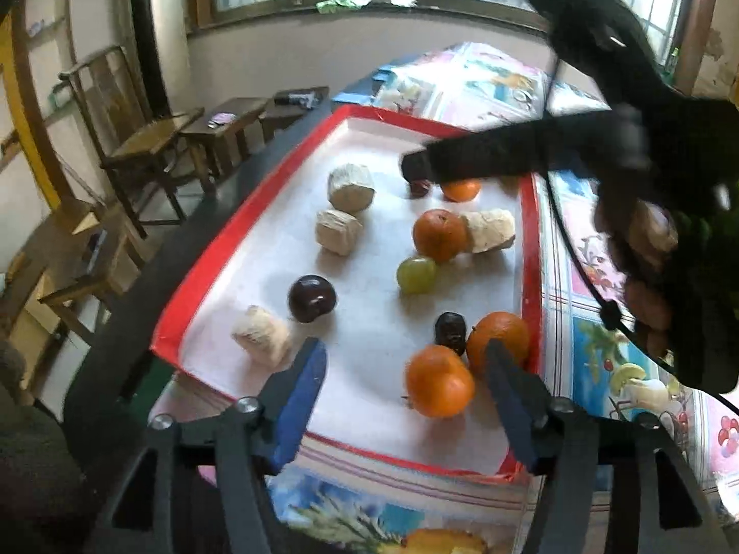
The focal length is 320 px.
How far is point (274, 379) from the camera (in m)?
0.088
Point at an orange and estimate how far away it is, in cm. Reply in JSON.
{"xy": [440, 387], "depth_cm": 12.8}
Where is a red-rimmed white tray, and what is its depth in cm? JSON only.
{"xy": [250, 265], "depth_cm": 20.2}
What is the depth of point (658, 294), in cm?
10.3
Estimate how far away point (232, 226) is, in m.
0.191
